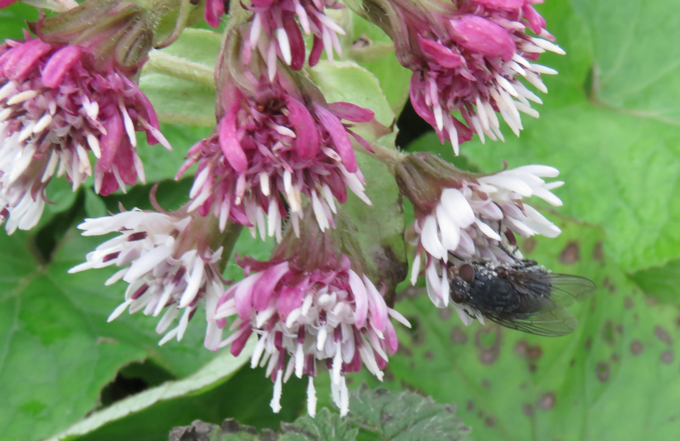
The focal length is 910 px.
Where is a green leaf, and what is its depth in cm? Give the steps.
Pixel: (375, 173)
Edges: (346, 61), (393, 294)
Size in the image = sqrt((393 - 346)^2 + (294 - 61)^2) = 238 px
Actual size ≈ 1.7 cm
Distance = focal length * actual size / size in the image = 910 * 1.7 / 238 = 6.5 cm
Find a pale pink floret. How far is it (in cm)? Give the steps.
Pixel: (309, 322)
Edges: (219, 299), (396, 344)
Size in the image = sqrt((396 - 219)^2 + (344 - 299)^2) = 183 px
Actual size ≈ 1.1 cm
Distance = focal length * actual size / size in the image = 910 * 1.1 / 183 = 5.5 cm
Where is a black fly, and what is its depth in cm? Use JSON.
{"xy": [519, 295], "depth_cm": 6.2}
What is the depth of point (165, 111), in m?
0.07
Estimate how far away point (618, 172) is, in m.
0.09
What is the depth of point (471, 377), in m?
0.08
